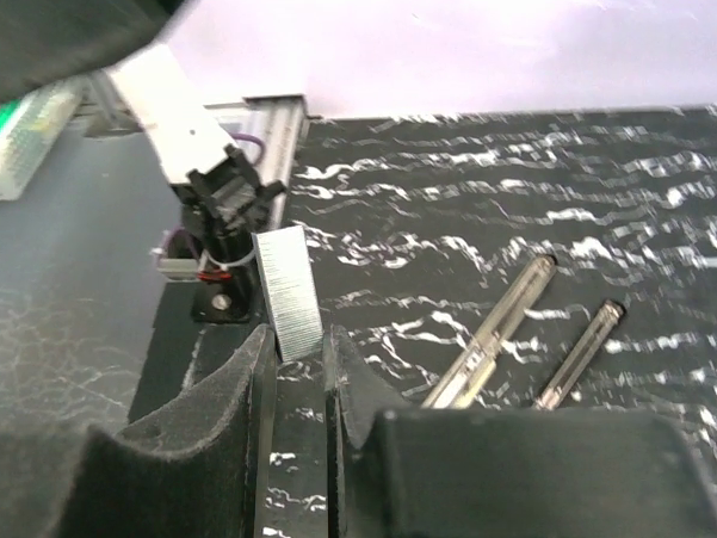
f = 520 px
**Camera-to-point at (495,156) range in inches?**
27.9

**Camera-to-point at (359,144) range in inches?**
29.3

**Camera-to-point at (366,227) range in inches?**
25.3

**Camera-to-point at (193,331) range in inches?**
22.1

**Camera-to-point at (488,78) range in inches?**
30.2

